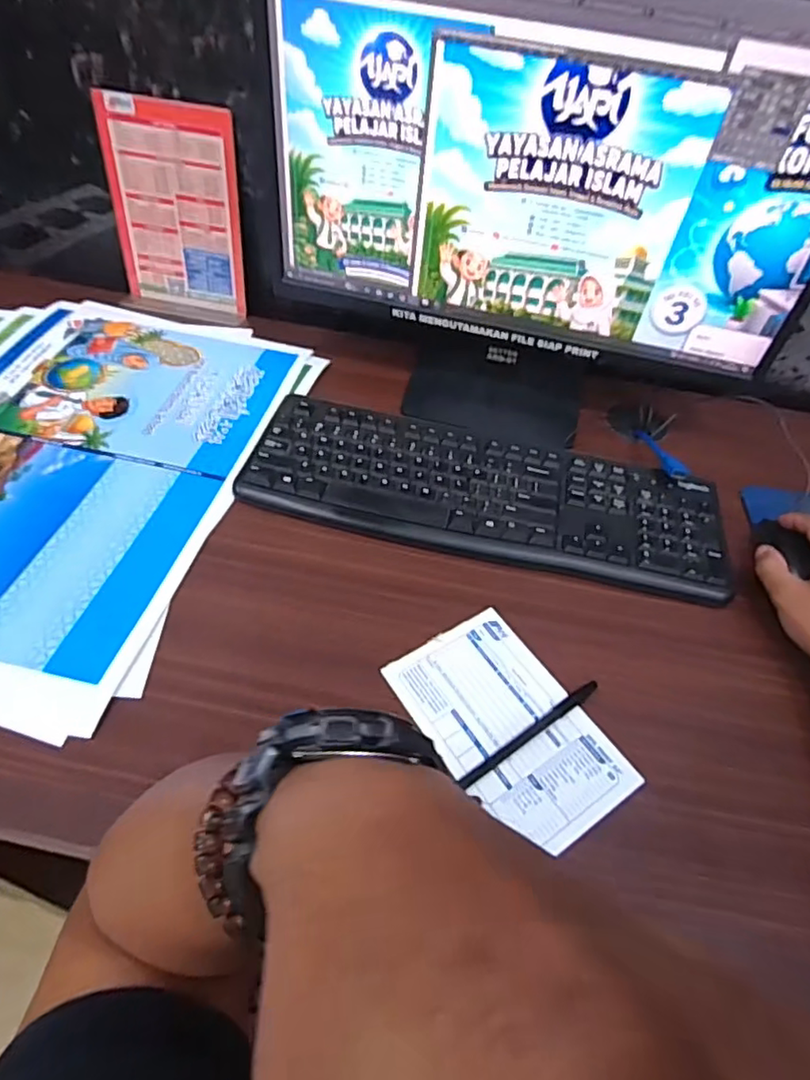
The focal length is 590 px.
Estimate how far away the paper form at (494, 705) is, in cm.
41.4
